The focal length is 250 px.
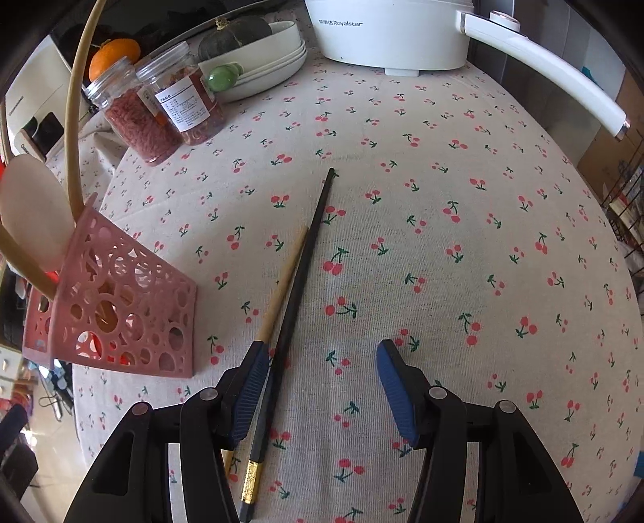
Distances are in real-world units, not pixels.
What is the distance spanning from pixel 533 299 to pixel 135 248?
233 millimetres

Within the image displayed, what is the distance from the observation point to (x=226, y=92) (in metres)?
0.206

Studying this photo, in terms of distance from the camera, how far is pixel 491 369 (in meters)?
0.108

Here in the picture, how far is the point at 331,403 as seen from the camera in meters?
0.119

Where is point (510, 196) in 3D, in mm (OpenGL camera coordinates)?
(142, 66, -140)

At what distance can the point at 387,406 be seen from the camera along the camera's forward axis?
113 millimetres

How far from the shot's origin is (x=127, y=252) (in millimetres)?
95

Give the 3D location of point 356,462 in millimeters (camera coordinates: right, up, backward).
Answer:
(17, -94, -104)

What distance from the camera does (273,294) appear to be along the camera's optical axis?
143 mm

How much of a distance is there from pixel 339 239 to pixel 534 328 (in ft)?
0.449

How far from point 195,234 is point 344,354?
0.142 meters

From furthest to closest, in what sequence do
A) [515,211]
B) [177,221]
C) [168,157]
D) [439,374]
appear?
1. [168,157]
2. [177,221]
3. [515,211]
4. [439,374]

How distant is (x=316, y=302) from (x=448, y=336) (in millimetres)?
76

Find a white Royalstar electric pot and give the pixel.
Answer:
[386,36]

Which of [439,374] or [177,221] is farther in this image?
[177,221]

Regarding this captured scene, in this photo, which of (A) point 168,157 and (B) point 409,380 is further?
(A) point 168,157

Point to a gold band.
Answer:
(251, 482)

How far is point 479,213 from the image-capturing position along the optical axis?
141 mm

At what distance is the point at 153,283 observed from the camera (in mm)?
114
